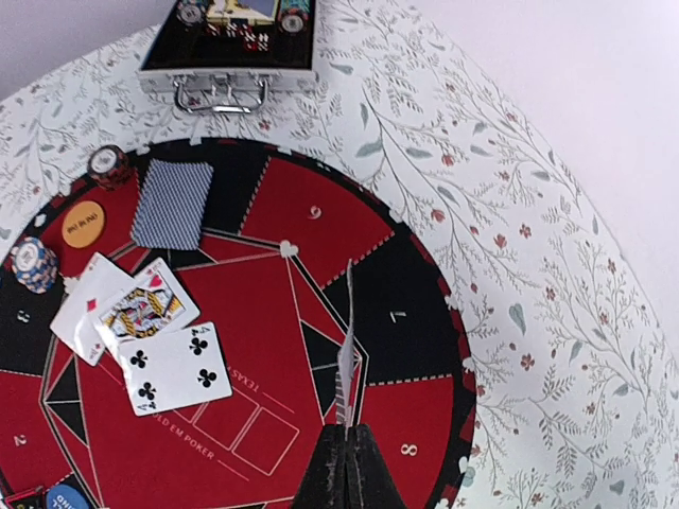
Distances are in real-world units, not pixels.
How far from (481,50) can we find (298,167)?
33.9cm

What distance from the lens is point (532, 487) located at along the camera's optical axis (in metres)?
0.264

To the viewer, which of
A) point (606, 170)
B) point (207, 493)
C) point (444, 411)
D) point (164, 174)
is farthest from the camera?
point (606, 170)

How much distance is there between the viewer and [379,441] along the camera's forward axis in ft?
0.866

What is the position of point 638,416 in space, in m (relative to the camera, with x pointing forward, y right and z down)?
(0.304, 0.361, 0.199)

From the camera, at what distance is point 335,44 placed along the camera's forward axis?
428mm

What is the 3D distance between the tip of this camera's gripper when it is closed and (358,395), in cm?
19.3

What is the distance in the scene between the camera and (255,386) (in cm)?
26.6

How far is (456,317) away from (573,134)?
29.6 centimetres

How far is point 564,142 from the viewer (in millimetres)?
402

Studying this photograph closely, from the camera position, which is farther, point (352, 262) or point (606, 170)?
point (606, 170)

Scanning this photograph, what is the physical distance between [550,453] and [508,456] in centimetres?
5.3

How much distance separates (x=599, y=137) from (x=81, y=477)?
2.125 ft

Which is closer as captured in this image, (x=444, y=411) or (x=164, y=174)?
(x=444, y=411)

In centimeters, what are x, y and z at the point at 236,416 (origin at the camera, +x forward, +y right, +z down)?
(25.5, -8.2, 12.8)

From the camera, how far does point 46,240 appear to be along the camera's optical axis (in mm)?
274

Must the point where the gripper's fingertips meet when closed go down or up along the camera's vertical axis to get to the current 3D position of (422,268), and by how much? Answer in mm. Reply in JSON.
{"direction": "up", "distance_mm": 37}

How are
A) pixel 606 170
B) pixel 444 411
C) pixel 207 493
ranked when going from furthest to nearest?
pixel 606 170 → pixel 444 411 → pixel 207 493

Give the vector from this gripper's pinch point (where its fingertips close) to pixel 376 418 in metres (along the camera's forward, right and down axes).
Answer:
(0.178, 0.027, 0.082)

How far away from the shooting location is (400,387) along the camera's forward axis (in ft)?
0.928

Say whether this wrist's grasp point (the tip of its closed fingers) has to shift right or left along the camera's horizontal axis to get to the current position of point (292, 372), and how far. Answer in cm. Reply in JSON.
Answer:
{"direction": "left", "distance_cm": 4.0}

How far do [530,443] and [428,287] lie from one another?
7.37 inches

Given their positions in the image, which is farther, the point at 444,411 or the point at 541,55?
the point at 541,55

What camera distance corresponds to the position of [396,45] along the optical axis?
0.447 m

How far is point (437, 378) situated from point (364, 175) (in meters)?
0.204

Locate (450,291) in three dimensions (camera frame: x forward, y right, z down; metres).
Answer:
(0.321, 0.100, 0.036)

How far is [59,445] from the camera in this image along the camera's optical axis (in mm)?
213
